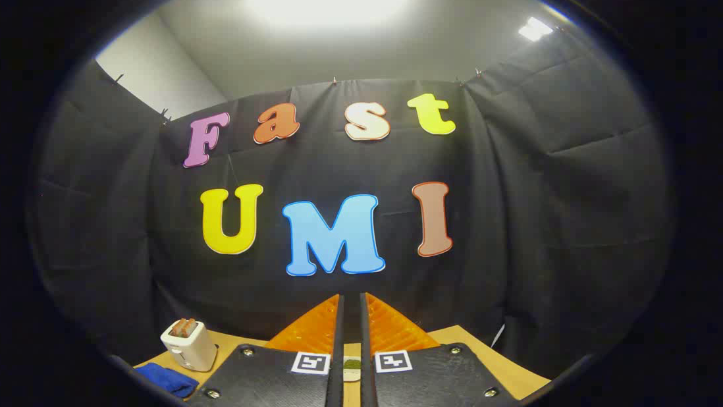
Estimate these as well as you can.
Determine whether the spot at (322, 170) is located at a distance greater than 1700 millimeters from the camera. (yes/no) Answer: no
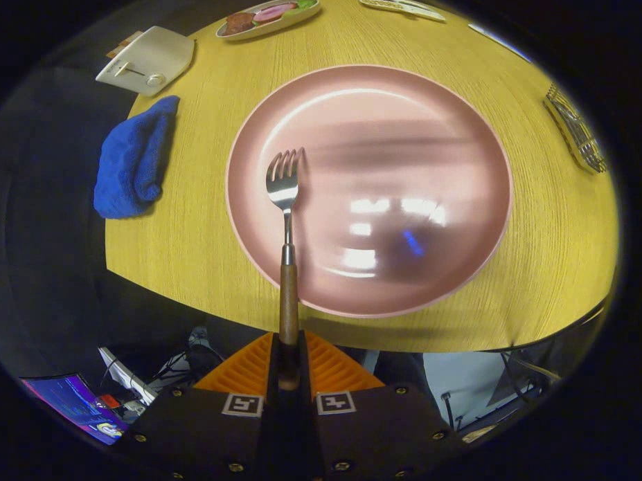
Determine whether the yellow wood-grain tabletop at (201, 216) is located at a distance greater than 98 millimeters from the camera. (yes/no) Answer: yes
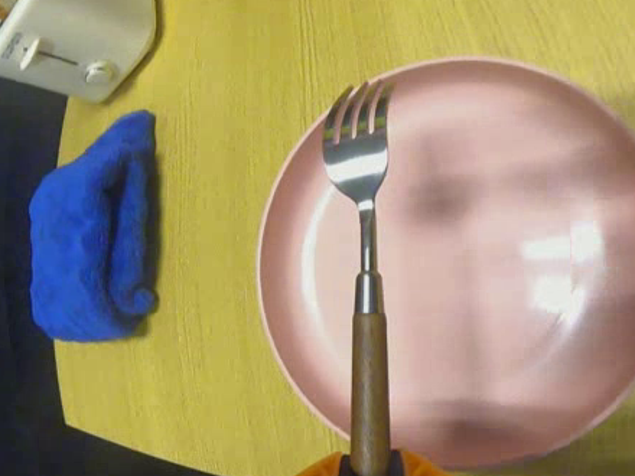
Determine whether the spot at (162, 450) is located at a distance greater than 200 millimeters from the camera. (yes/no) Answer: yes
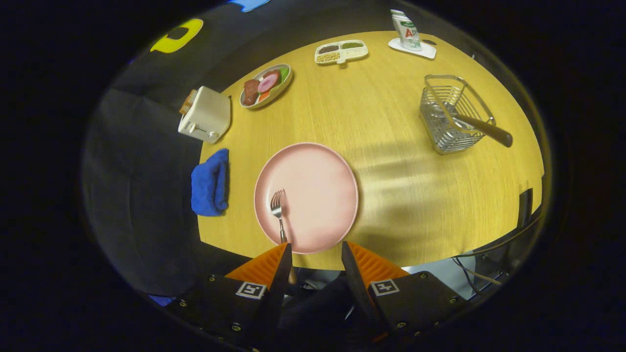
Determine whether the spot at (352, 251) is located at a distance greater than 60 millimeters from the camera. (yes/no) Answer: yes
